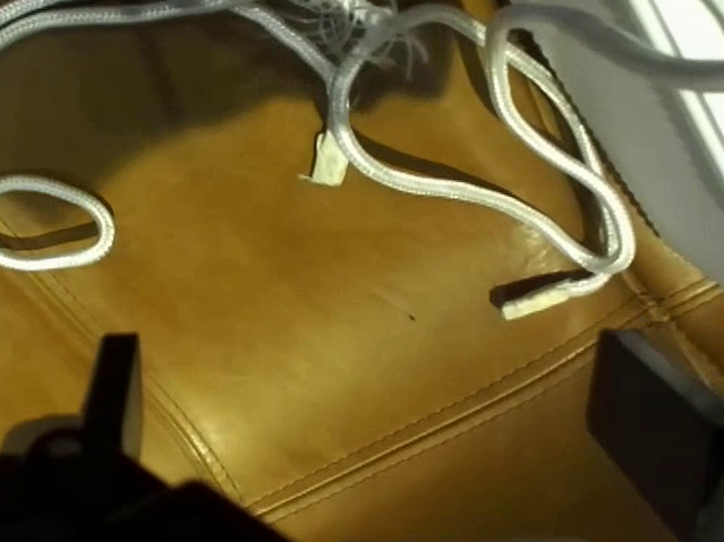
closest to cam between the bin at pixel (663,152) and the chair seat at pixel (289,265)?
The bin is nearer.
